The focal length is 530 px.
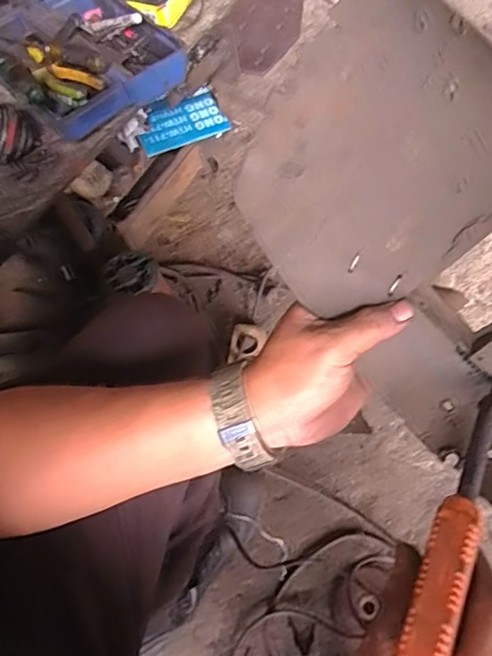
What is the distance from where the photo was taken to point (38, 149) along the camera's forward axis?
0.778m

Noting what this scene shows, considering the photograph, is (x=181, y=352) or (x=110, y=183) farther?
(x=110, y=183)

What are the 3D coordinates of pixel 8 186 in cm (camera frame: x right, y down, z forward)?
(-33.2, -21.1, 75.7)

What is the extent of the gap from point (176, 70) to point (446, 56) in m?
0.630

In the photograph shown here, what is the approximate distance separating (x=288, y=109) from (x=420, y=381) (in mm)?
198

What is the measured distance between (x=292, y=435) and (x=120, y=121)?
622 millimetres

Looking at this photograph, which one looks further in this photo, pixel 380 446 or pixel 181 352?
pixel 380 446

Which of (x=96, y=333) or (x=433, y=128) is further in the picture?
(x=96, y=333)

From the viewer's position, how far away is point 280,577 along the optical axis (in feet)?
2.619

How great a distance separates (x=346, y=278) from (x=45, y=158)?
598mm

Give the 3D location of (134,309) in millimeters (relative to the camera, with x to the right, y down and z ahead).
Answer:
(-92, -23, 460)

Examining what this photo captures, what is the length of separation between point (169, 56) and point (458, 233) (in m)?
0.619

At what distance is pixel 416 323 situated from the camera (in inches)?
13.40

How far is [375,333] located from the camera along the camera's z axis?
1.081 feet

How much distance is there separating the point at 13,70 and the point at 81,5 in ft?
0.792

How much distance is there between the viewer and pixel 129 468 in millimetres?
373

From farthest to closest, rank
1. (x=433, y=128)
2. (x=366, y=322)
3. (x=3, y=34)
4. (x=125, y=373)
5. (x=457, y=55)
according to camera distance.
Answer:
(x=3, y=34) > (x=125, y=373) > (x=366, y=322) > (x=433, y=128) > (x=457, y=55)

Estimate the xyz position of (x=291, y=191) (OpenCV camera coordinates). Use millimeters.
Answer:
(32, -96, 347)

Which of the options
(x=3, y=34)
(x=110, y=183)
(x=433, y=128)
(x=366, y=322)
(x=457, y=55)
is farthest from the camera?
(x=110, y=183)

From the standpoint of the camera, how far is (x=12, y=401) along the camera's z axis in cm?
40.1

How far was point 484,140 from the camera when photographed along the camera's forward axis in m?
0.262

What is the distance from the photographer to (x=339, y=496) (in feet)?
2.741

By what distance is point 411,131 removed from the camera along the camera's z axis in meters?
0.298
